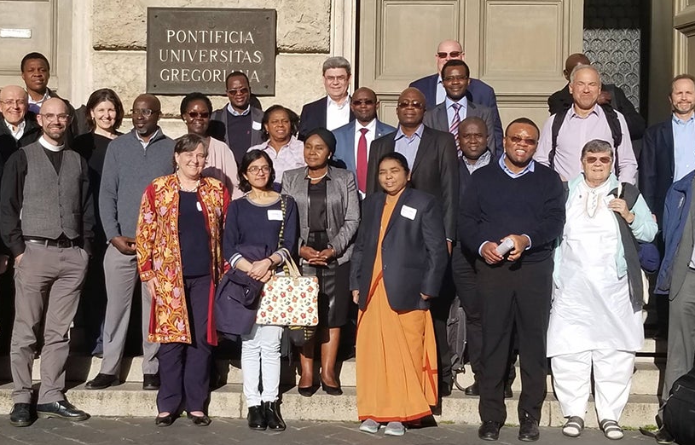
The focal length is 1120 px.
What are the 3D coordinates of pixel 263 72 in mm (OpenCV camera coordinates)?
(-723, -1302, 9688)

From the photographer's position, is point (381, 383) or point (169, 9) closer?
point (381, 383)

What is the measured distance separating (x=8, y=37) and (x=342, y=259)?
14.2ft

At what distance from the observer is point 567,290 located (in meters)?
7.53

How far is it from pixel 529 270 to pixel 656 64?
5.80 meters

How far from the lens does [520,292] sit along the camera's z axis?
7364 millimetres

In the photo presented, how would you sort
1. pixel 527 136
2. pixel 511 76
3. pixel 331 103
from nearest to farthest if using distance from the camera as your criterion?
1. pixel 527 136
2. pixel 331 103
3. pixel 511 76

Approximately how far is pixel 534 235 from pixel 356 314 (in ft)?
5.23

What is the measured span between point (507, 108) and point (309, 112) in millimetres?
2336

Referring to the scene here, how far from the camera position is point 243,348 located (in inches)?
299

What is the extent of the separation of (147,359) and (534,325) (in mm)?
2705

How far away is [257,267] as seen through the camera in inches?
292

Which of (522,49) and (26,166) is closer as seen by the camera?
(26,166)

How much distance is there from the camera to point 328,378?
7.85m

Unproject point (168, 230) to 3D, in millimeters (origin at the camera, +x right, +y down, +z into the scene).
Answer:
(-1199, 54, 7499)

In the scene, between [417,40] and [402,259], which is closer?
[402,259]

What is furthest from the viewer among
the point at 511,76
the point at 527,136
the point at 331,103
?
the point at 511,76

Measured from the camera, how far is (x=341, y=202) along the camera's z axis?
7.80m

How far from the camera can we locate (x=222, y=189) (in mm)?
7747

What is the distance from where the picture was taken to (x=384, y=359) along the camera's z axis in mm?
7450

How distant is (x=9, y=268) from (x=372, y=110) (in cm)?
287

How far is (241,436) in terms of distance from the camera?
282 inches

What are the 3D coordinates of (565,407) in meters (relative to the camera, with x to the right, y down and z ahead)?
(1.45, 1.23, 7.49)
